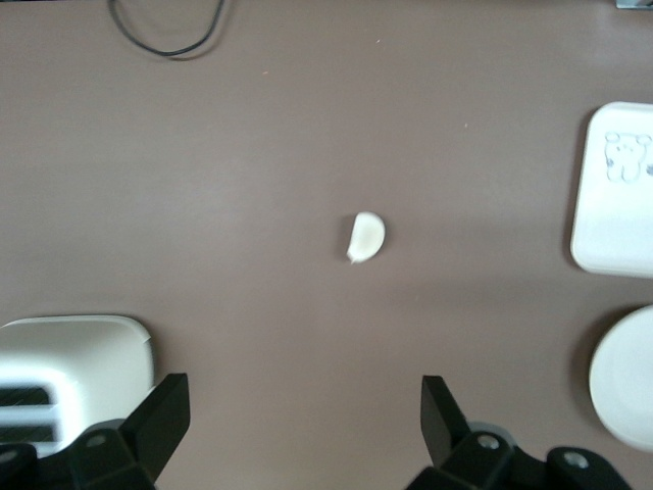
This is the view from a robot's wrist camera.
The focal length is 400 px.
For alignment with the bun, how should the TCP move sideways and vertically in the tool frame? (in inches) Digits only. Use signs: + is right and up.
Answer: (+2.3, +1.9)
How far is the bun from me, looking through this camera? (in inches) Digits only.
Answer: 21.0
